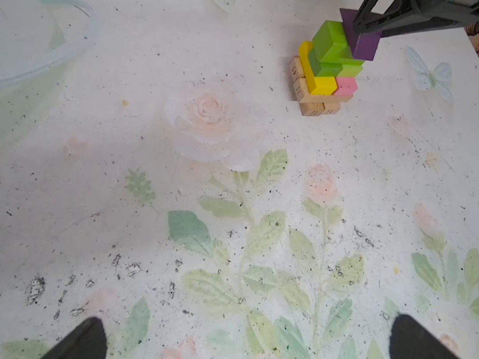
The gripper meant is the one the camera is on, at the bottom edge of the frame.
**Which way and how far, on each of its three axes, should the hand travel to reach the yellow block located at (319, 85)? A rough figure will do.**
right 85 mm / up 15 mm / forward 281 mm

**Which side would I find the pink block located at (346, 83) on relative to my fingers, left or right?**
right

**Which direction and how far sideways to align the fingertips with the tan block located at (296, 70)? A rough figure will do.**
right 61 mm

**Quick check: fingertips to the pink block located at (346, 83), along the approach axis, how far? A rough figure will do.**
295 mm

